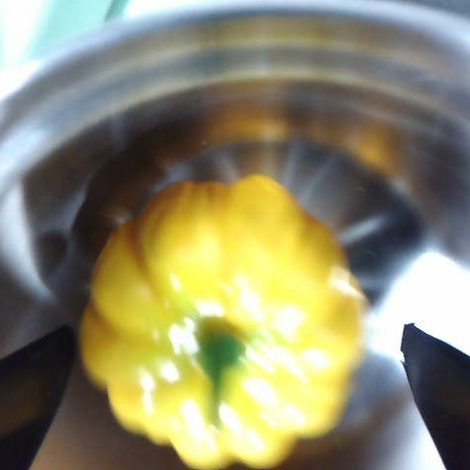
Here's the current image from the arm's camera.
Query: How far above or below the gripper's pointing line does the yellow pumpkin sit in the in-hand camera?
Result: Up: 0.011 m
Query: how far left or right do the fingers have to go to be in line with the steamer
Result: Left: 0.009 m
Query: how far forward must the claw go to be level with the steamer
A) 0.020 m B) 0.034 m C) 0.057 m D) 0.094 m
Result: C) 0.057 m
Query: Relative to the gripper, how far over to the left or right is the yellow pumpkin?
Result: Left: 0.004 m
Query: How far up or down in the gripper frame must the TCP shift to be aligned with the steamer?
A) up: 0.079 m B) down: 0.079 m
Result: A) up: 0.079 m
